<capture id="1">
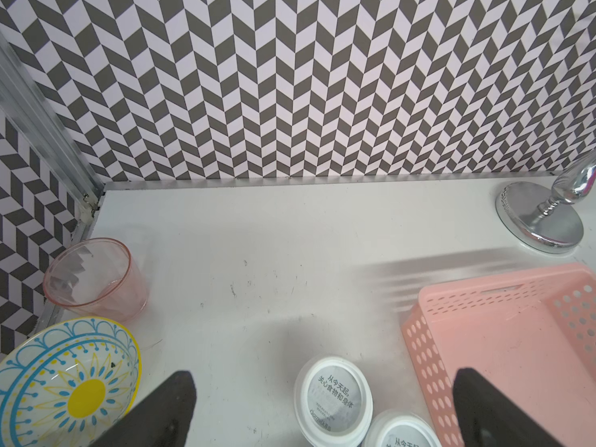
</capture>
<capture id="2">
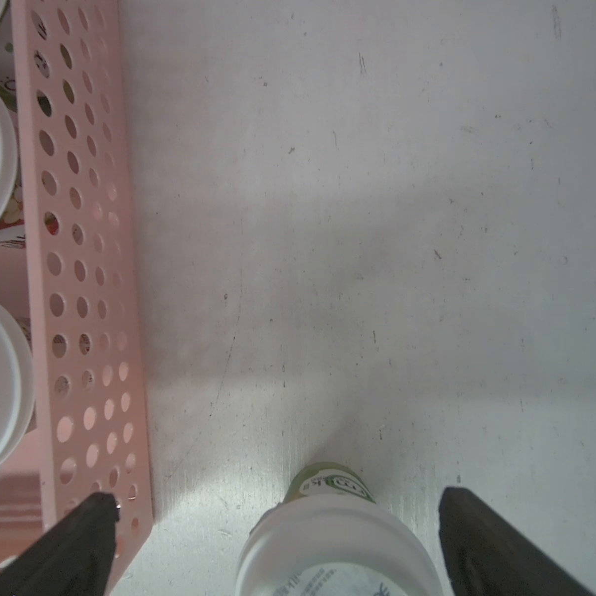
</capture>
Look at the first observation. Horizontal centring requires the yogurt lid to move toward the left.
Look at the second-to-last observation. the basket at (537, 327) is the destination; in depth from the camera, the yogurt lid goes farther
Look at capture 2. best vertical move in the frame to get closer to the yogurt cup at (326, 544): down
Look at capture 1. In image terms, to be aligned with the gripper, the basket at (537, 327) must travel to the left.
